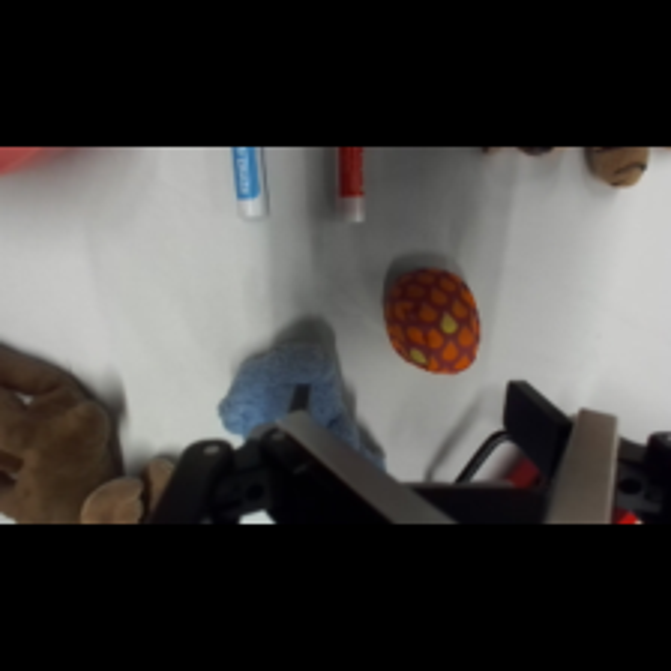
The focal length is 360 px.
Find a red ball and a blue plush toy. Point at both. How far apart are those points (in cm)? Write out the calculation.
Red ball: at (432, 319), depth: about 21.4 cm
Blue plush toy: at (283, 372), depth: about 23.5 cm
Gap across the image: about 9.8 cm
Depth gap = 23.5 - 21.4 = 2.1 cm
Straight-line distance = sqrt(gap across the image^2 + depth gap^2) = sqrt(9.8^2 + 2.1^2) = 10.0 cm
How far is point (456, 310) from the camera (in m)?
0.215
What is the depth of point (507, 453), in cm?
30.8
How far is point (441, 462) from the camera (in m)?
0.311
